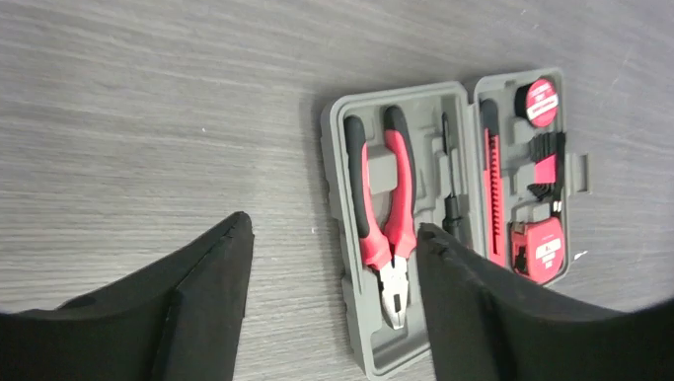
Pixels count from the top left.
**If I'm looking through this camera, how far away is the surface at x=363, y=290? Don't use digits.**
two hundred ninety-two millimetres

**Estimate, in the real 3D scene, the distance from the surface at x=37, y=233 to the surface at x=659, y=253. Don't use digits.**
seven hundred eight millimetres

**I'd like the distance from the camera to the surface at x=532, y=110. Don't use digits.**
three hundred sixty-nine millimetres

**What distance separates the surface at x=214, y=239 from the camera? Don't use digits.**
one hundred nineteen millimetres

